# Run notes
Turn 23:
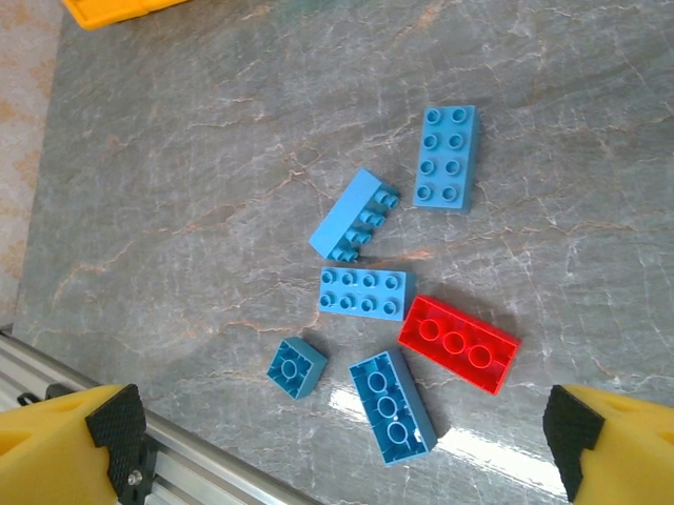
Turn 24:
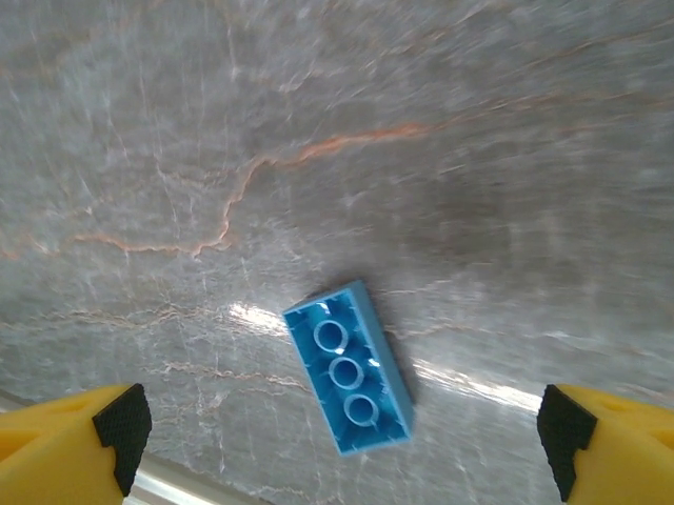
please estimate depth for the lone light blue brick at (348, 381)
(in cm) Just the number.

17

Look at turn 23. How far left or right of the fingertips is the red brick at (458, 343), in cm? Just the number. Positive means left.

-7

